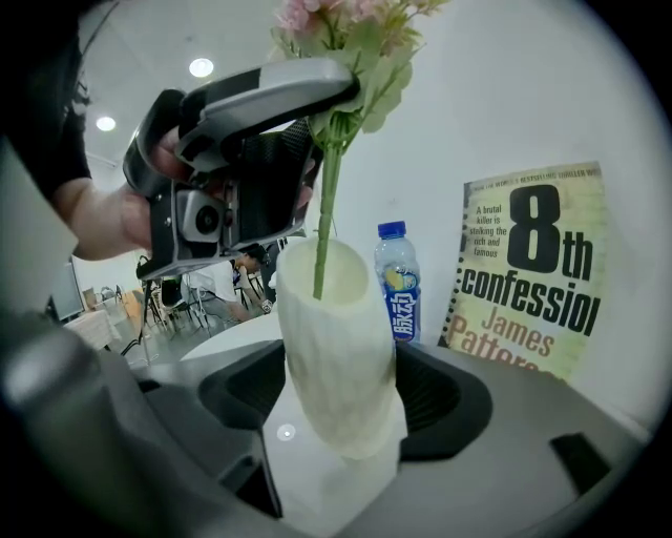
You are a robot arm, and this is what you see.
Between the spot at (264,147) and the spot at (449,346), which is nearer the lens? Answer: The spot at (264,147).
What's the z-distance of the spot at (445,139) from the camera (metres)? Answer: 0.191 meters.
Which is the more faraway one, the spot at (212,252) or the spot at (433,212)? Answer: The spot at (433,212).
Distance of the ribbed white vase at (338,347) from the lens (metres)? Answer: 0.081 meters.
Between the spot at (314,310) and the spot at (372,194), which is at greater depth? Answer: The spot at (372,194).
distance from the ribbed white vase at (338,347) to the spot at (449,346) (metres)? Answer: 0.198 meters.
